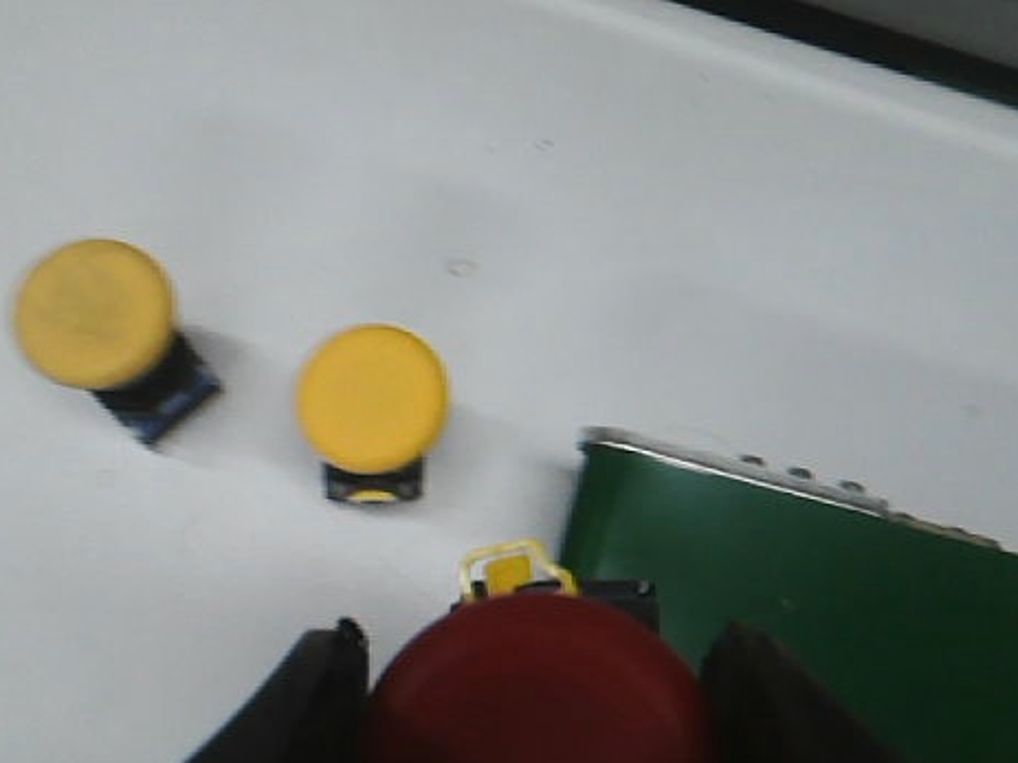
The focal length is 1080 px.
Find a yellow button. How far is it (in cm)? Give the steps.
Position in the image: (93, 315)
Endpoints: (94, 240), (94, 388)
Size in pixels = 388 - 240 = 148 px
Real size ≈ 3.7 cm
Depth = focal length · real size / size in pixels = 1080 · 3.7 / 148 = 27.0 cm
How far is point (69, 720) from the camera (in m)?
0.313
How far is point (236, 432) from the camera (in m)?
0.336
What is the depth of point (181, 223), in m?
0.346
